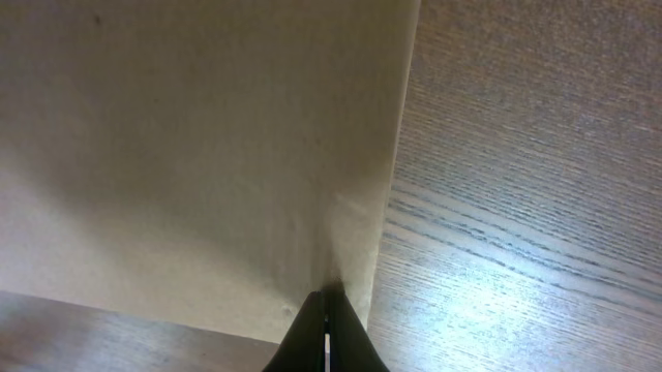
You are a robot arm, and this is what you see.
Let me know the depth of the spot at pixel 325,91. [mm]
160 millimetres
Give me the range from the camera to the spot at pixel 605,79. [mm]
151 millimetres
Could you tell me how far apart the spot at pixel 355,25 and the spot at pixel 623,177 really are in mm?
151 millimetres
